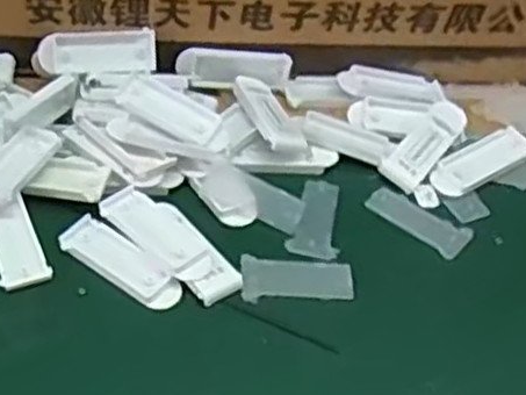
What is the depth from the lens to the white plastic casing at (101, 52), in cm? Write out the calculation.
Opposite edges: (32, 55), (156, 50)
Real size parallel to the image plane: about 6.2 cm
Size in pixels = sqrt((156 - 32)^2 + (55 - 50)^2) = 124 px
Focal length: about 820 px
Distance from the camera = focal length * real size / size in pixels = 820 * 6.2 / 124 = 41.0 cm
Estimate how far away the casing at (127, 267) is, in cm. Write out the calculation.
Opposite edges: (68, 227), (179, 301)
Real size parallel to the image plane: about 5.8 cm
Size in pixels = sqrt((179 - 68)^2 + (301 - 227)^2) = 133 px
Distance from the camera = focal length * real size / size in pixels = 820 * 5.8 / 133 = 35.8 cm
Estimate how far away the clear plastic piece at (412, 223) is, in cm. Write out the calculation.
Opposite edges: (367, 199), (465, 247)
Real size parallel to the image plane: about 5.2 cm
Size in pixels = sqrt((465 - 367)^2 + (247 - 199)^2) = 109 px
Distance from the camera = focal length * real size / size in pixels = 820 * 5.2 / 109 = 39.1 cm
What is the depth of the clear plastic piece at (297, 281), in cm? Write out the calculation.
Opposite edges: (242, 278), (352, 278)
Real size parallel to the image plane: about 4.8 cm
Size in pixels = 352 - 242 = 110 px
Distance from the camera = focal length * real size / size in pixels = 820 * 4.8 / 110 = 35.8 cm
